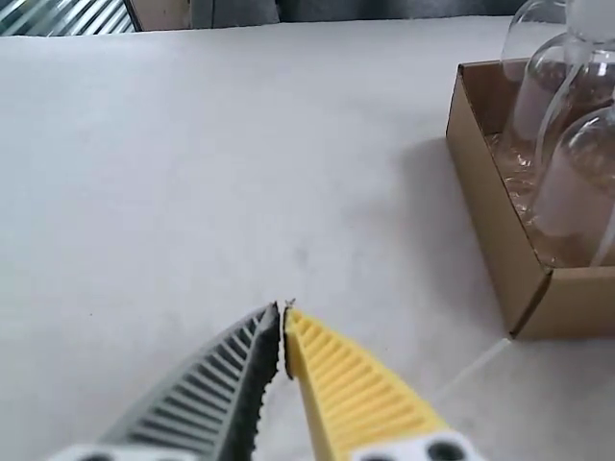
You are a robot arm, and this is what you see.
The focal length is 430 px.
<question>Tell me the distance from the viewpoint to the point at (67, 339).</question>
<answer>Approximately 0.230 m.</answer>
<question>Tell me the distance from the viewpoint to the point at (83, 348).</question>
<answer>Approximately 0.226 m.</answer>
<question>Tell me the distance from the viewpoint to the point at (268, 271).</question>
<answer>Approximately 0.247 m.</answer>
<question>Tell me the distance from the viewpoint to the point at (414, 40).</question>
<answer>Approximately 0.395 m.</answer>
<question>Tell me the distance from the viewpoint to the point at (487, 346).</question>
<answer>Approximately 0.211 m.</answer>
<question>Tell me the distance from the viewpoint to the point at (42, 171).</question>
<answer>Approximately 0.326 m.</answer>
